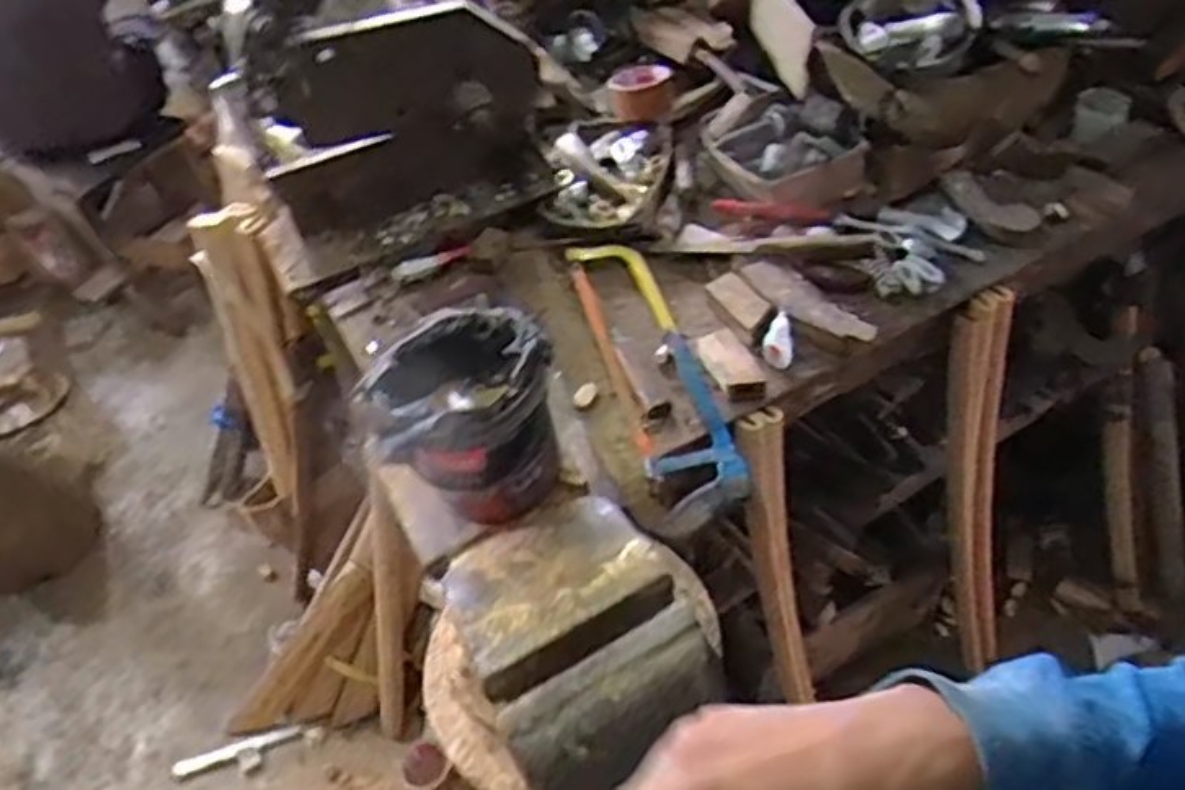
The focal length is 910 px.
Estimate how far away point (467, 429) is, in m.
0.658
